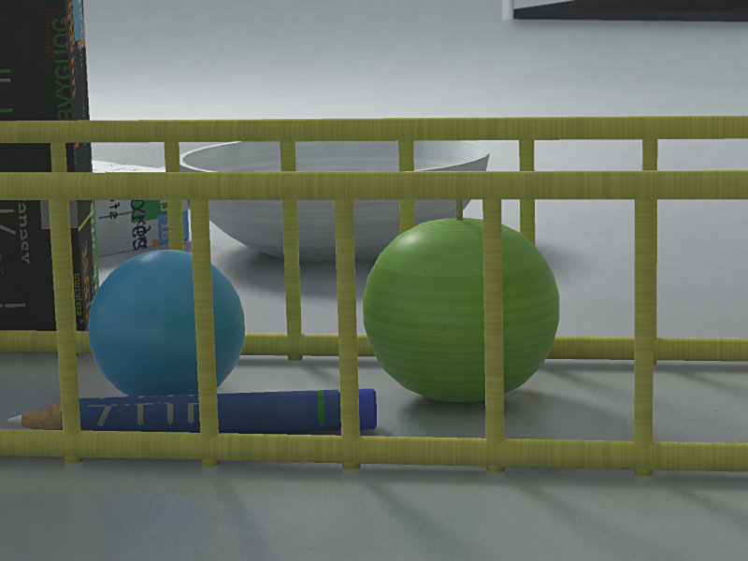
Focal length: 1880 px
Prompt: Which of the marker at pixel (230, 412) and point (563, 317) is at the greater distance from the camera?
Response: point (563, 317)

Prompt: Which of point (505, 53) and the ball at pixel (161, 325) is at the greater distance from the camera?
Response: point (505, 53)

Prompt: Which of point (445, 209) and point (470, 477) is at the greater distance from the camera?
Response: point (445, 209)

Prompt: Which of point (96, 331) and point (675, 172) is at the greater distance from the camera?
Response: point (96, 331)

